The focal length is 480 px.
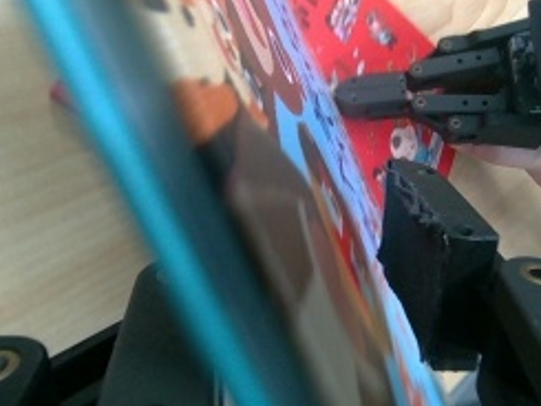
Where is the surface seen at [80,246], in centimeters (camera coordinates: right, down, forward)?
(-8.7, 2.0, 22.2)

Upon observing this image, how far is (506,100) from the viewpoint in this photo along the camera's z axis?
25.3cm

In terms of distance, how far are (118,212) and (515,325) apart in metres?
0.20

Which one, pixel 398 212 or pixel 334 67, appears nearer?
pixel 398 212

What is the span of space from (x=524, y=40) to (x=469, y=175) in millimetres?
135

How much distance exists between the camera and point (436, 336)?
3.30 inches

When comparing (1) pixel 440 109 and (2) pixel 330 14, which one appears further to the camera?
(2) pixel 330 14

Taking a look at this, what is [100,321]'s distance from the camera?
0.23 m

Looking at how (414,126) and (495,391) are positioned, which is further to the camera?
(414,126)

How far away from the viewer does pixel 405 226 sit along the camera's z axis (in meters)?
0.10

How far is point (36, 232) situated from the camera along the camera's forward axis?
0.21 meters

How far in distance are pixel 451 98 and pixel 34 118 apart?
8.29 inches

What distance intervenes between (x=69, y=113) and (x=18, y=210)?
0.162 feet

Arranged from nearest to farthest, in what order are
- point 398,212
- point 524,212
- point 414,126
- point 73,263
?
1. point 398,212
2. point 73,263
3. point 414,126
4. point 524,212

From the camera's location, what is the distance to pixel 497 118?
0.25m

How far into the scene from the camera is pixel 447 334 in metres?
0.08

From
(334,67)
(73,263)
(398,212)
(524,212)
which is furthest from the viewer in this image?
(524,212)

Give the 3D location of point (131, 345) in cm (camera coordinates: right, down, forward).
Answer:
(-1.7, 1.8, 6.1)

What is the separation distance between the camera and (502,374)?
75 mm

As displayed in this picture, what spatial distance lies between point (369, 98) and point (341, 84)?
0.02 m

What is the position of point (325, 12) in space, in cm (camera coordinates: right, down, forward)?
(3.4, -11.7, 29.0)

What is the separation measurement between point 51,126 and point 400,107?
18.2 cm

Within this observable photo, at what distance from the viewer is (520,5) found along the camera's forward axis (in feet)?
1.39
